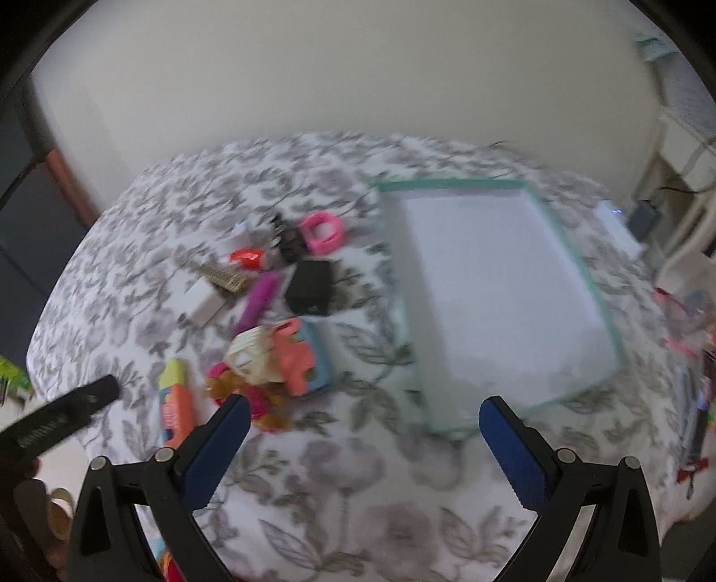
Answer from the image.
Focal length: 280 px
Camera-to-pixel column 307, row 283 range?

About 9.9 inches.

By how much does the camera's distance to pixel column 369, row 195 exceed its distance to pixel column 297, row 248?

About 2.5 inches.

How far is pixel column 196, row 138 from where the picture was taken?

About 20.8 inches.

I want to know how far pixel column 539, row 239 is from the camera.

About 11.7 inches.

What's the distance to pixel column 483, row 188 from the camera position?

About 13.0 inches.

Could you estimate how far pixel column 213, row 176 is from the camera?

About 17.3 inches.

